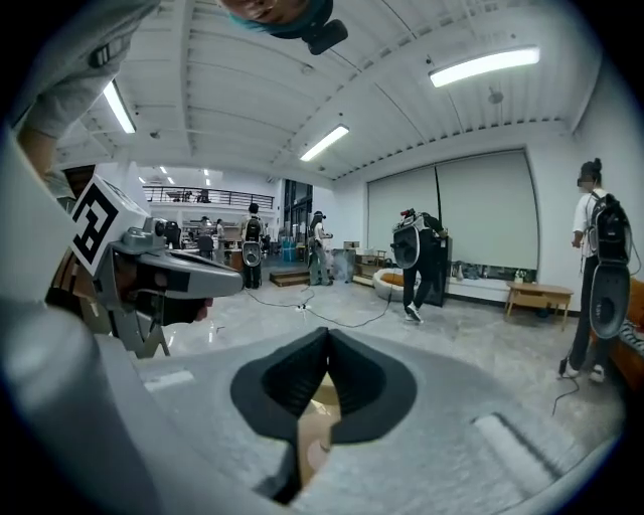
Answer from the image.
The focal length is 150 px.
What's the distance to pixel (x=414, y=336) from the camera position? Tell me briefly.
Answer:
From the viewpoint of this photo, pixel (x=414, y=336) is 1.36 m away.
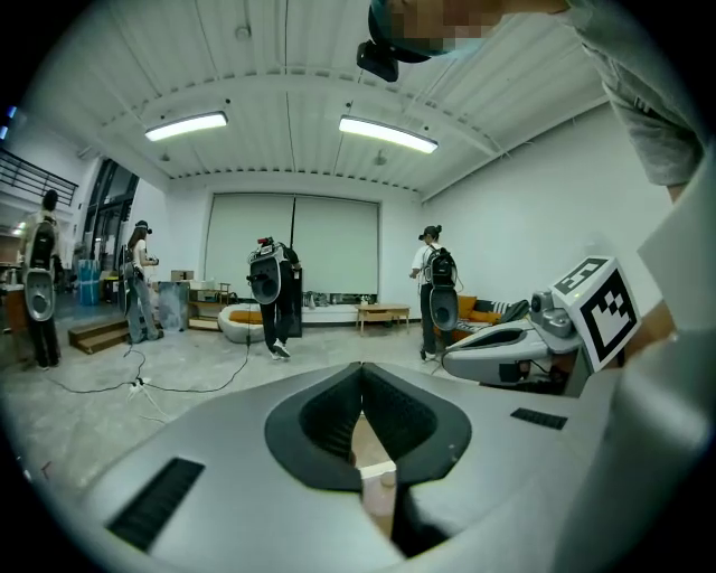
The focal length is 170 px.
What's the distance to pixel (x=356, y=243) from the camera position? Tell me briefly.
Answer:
From the viewpoint of this photo, pixel (x=356, y=243) is 3.57 m away.
